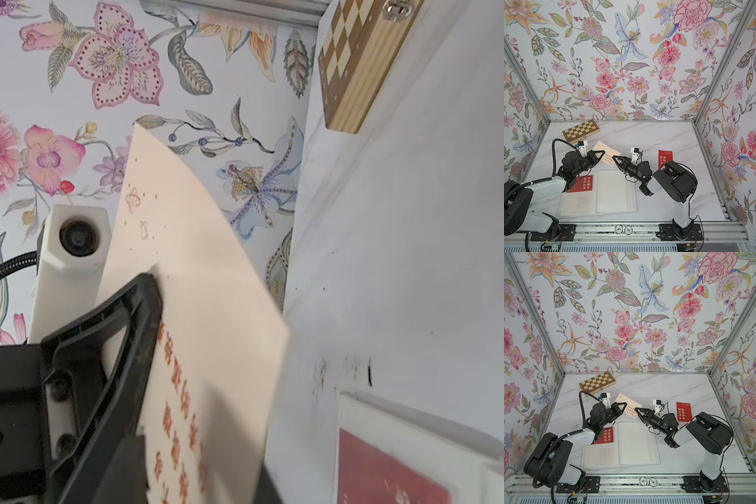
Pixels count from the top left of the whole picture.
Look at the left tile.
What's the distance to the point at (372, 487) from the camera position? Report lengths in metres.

About 0.324m.

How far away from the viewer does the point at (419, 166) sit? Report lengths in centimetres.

Maybe 33.3cm.

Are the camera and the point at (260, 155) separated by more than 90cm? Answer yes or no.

no

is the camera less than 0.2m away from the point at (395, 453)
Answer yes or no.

no

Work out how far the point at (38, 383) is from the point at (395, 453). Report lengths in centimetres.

22.1cm

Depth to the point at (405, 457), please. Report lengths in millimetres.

293mm or so.

